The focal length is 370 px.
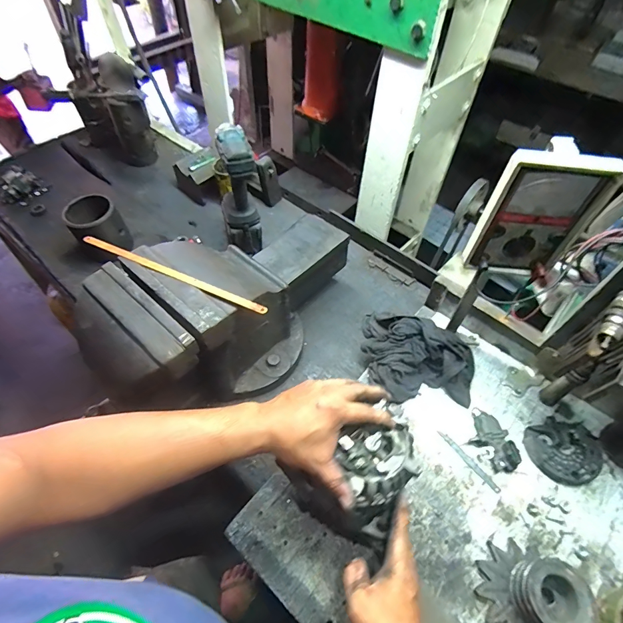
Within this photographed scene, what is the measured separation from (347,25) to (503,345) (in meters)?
0.736

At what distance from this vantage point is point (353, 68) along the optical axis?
1.154m

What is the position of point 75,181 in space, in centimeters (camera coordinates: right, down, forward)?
(-67.4, -37.2, 106.0)

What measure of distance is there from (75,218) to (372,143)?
71.1cm

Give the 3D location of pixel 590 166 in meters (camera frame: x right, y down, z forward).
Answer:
(0.318, -0.166, 0.424)

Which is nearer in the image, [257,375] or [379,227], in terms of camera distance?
[257,375]

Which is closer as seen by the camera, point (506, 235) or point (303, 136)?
point (506, 235)

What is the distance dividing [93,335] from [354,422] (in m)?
0.369

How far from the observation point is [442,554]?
0.547 m

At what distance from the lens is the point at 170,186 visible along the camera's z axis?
1062mm

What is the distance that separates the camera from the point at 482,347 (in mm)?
757

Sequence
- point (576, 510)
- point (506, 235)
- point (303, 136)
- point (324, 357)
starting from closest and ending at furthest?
point (506, 235), point (576, 510), point (324, 357), point (303, 136)

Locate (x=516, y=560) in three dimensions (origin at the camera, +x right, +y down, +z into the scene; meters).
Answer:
(0.297, 0.360, 0.536)

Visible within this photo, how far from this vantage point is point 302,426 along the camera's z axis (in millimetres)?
435

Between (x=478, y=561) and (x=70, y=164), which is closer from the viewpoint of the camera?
(x=478, y=561)

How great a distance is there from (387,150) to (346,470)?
737mm

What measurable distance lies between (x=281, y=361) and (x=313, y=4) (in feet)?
2.628

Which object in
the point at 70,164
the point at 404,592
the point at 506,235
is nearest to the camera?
the point at 404,592

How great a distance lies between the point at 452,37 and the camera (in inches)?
37.27

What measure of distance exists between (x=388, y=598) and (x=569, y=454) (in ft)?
1.395

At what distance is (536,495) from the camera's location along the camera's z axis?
59.2 centimetres

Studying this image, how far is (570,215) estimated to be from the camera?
475 mm

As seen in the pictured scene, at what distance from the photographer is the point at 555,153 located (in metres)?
0.438
